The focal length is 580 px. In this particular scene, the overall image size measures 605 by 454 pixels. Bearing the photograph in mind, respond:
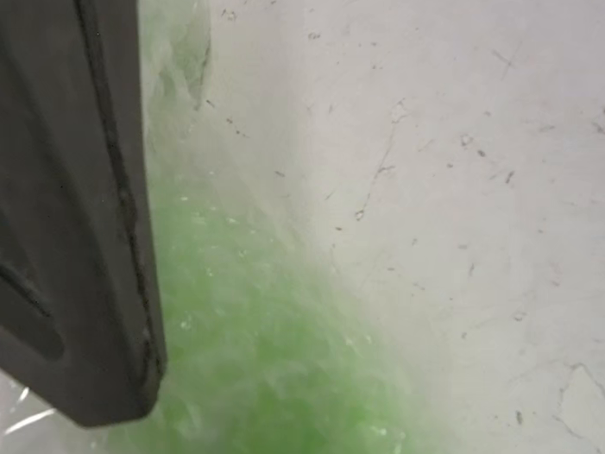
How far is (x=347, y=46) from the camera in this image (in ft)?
0.57

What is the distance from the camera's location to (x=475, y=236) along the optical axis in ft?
0.52

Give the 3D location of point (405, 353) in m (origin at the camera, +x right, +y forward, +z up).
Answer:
(0.025, 0.165, -0.032)

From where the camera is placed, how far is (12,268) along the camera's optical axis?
0.08 metres

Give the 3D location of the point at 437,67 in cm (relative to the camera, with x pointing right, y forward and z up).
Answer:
(3.2, 16.4, 3.8)

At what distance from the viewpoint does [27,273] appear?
0.255 feet

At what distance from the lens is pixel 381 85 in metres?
0.17

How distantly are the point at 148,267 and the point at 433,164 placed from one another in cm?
9.9

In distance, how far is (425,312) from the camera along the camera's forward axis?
164mm

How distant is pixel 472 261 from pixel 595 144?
0.115 feet

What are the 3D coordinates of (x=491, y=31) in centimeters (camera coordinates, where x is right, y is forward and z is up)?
(4.3, 15.9, 4.5)

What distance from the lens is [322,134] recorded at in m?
0.18

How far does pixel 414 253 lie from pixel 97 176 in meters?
0.11

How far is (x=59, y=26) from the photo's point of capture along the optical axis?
0.06 meters

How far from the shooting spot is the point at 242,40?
0.617 feet

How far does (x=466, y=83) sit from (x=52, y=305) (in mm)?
121
